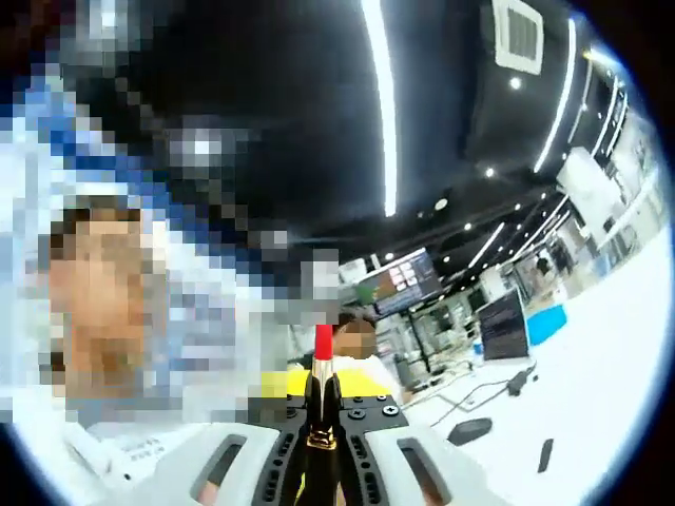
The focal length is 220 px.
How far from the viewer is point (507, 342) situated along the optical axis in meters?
0.648
